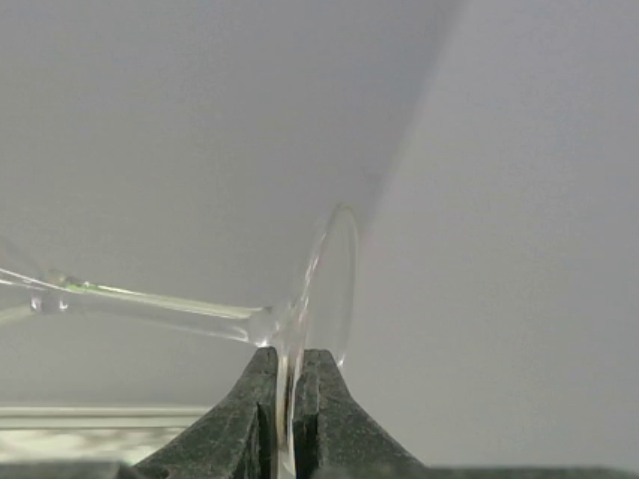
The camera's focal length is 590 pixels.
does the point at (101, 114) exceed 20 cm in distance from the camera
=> yes
